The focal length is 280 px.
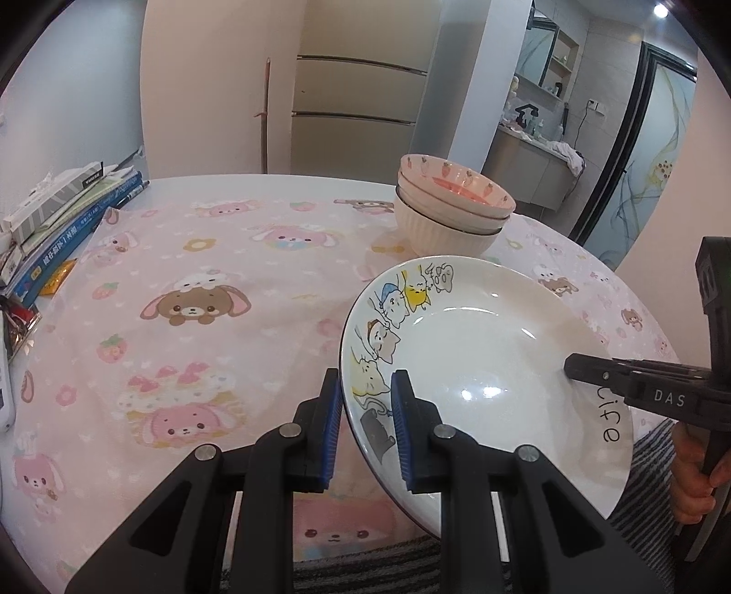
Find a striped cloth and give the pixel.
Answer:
[649,461]

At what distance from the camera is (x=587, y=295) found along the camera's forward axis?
32.0 cm

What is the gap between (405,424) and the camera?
8.3 centimetres

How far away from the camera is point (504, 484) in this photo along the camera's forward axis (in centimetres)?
6.2

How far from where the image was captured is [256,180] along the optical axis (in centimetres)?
37.5

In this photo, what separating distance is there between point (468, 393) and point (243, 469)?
139mm

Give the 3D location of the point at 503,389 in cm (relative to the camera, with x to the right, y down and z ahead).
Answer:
(9.3, 5.7, 16.5)

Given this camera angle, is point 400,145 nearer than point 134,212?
No

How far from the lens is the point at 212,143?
4.014 feet

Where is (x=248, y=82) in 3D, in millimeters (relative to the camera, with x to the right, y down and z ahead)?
(-597, -1154, 1025)

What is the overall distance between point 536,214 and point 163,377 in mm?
2569

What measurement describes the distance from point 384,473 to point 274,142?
145.2cm

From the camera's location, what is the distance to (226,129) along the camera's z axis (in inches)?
46.75

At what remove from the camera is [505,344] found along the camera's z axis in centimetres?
18.9

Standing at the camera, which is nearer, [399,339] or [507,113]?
[399,339]

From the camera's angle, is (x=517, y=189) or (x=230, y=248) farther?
(x=517, y=189)

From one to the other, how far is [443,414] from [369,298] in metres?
0.079

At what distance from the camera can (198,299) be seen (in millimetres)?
204
